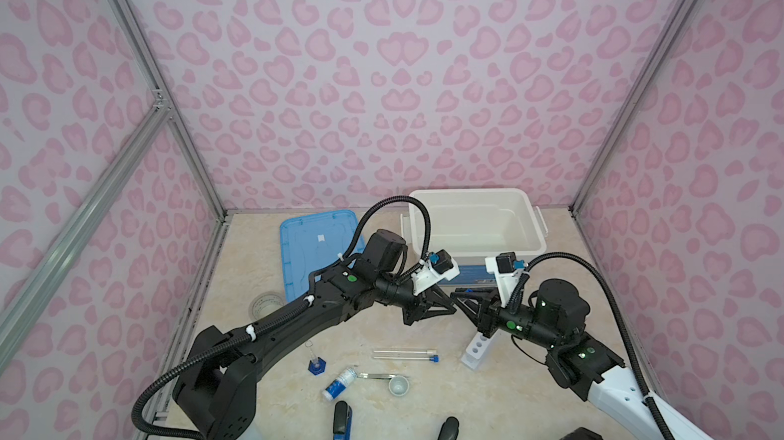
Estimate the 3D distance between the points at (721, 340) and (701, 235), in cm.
21.9
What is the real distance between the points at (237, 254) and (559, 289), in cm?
89.1
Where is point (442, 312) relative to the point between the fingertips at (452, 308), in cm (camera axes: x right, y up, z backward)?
-2.3, -0.7, 1.2
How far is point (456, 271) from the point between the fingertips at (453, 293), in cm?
8.0
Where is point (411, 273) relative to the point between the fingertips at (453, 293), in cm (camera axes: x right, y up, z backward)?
-9.0, 4.6, 8.3
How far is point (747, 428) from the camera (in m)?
0.71
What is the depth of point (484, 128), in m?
1.05
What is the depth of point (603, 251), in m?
1.15
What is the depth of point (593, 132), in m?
1.05
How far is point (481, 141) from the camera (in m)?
1.07
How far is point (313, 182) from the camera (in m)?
1.18
